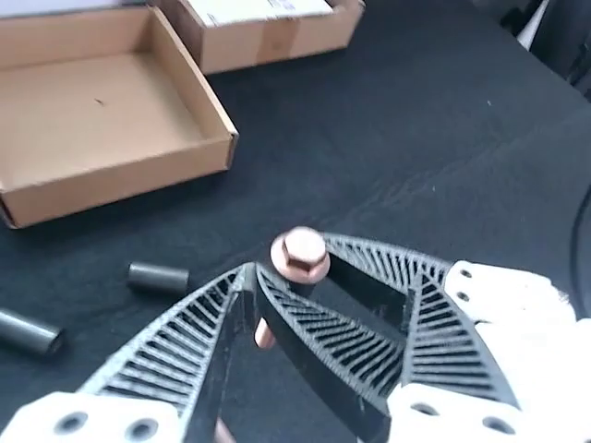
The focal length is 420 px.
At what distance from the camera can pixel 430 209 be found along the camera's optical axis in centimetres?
38.8

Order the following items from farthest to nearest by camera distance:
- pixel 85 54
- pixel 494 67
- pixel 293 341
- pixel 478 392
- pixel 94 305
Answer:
pixel 494 67
pixel 85 54
pixel 94 305
pixel 293 341
pixel 478 392

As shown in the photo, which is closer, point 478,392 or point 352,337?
point 478,392

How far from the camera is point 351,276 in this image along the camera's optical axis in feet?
0.496

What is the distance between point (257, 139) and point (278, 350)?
0.177 m

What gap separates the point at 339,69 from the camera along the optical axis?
1.506ft

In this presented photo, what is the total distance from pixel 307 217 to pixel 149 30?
8.35 inches

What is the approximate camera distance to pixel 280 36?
41.7 centimetres

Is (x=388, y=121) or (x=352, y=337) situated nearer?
(x=352, y=337)

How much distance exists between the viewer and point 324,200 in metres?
0.351

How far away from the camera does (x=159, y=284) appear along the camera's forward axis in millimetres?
261

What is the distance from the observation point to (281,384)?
0.260 metres

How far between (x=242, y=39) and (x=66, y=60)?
0.492ft

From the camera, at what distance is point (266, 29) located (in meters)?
0.400

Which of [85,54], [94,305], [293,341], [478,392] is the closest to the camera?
[478,392]

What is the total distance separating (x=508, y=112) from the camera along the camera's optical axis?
20.58 inches

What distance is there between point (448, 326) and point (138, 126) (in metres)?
0.292

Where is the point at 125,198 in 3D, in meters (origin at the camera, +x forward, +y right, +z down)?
(0.296, -0.114, -0.010)

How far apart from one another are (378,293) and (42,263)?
0.208 m

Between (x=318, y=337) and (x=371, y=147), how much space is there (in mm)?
307

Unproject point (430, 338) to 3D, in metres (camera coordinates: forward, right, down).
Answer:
(0.096, 0.033, 0.029)

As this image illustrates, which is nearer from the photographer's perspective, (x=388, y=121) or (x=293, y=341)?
(x=293, y=341)

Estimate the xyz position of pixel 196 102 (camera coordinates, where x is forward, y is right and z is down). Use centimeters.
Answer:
(34.6, -7.5, -9.1)
